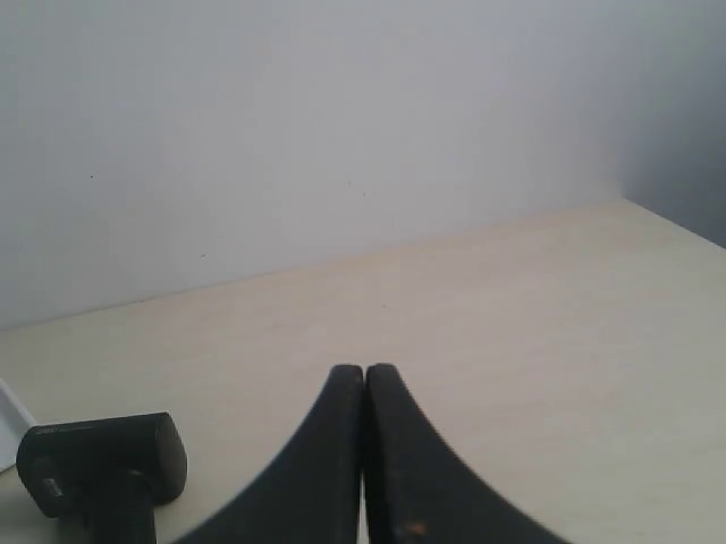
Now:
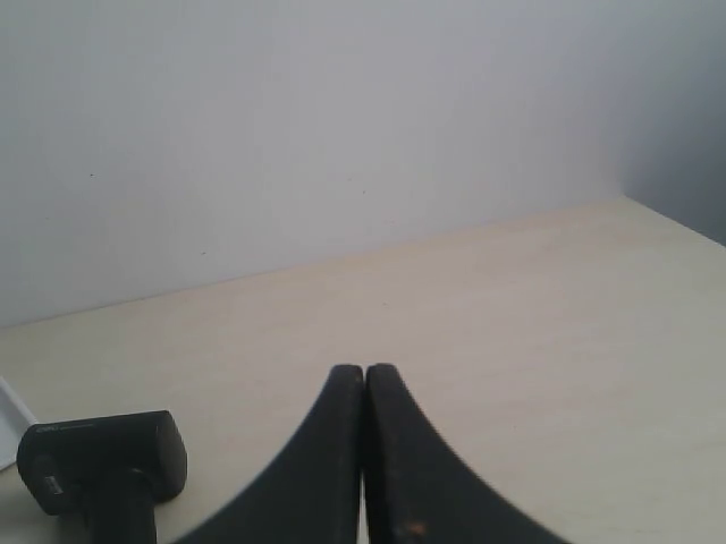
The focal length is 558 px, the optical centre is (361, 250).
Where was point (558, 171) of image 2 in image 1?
[558, 173]
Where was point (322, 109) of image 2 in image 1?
[322, 111]
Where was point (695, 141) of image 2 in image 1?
[695, 143]
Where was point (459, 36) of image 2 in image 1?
[459, 39]
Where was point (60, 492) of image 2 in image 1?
[60, 494]
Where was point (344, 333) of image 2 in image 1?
[343, 335]
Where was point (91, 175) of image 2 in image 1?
[91, 177]
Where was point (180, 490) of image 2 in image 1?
[180, 492]
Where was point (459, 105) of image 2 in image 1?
[459, 108]
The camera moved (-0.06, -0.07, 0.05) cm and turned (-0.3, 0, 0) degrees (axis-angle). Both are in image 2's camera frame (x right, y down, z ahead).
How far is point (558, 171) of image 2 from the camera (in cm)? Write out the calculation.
Match in image 1: (558, 173)
Lens distortion: small
Corrected for the turn = (558, 173) rotated by (0.3, 0, 0) degrees = (558, 170)
Disparity in y = 170 - 171 = -1 px, too small to triangulate
Depth ≈ 70.3 cm
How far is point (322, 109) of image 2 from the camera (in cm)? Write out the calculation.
Match in image 1: (322, 111)
Lens distortion: small
Corrected for the turn = (322, 111) rotated by (0.3, 0, 0) degrees = (322, 108)
Disparity in y = 108 - 109 = -1 px, too small to triangulate
Depth ≈ 62.4 cm
